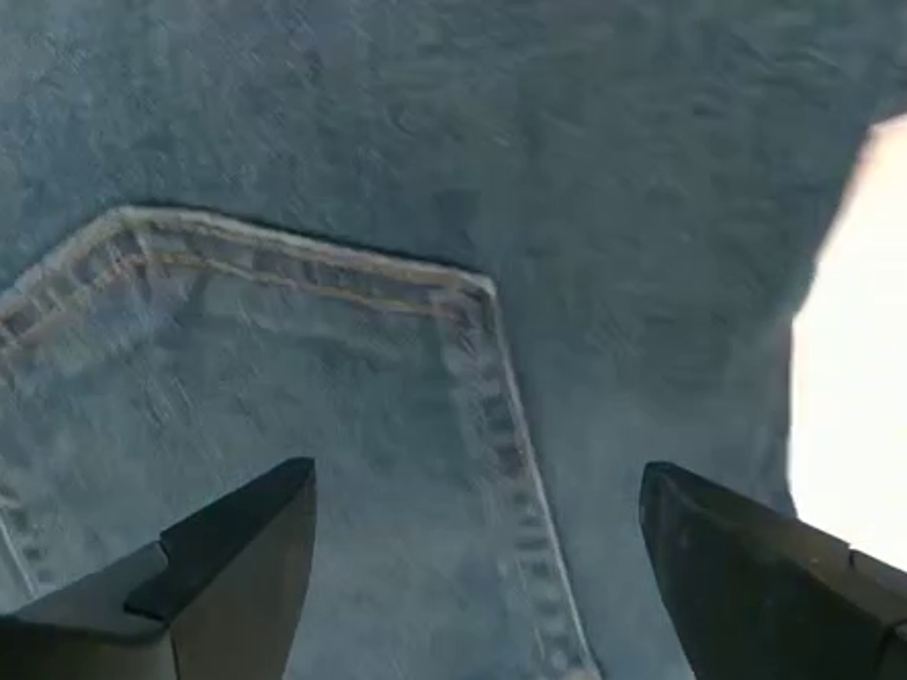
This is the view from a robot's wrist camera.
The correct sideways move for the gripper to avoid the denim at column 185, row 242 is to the right.
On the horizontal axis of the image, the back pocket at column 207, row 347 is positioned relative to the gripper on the left.
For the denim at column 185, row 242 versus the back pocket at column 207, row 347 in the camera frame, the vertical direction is up.
